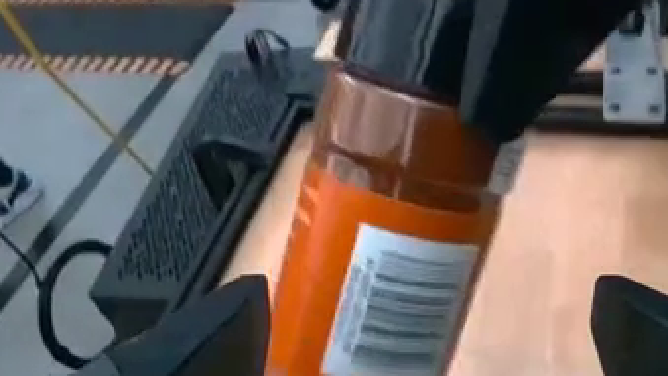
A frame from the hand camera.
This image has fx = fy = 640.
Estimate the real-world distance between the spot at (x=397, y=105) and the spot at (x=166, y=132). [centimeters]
211.6 cm

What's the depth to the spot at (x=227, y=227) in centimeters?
53.8 cm

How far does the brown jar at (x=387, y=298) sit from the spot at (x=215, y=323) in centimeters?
4.7 cm

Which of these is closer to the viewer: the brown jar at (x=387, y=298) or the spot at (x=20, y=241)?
the brown jar at (x=387, y=298)

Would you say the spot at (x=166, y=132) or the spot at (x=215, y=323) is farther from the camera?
the spot at (x=166, y=132)

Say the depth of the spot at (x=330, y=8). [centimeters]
253.0 cm

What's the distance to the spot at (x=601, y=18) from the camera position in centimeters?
10.7 cm

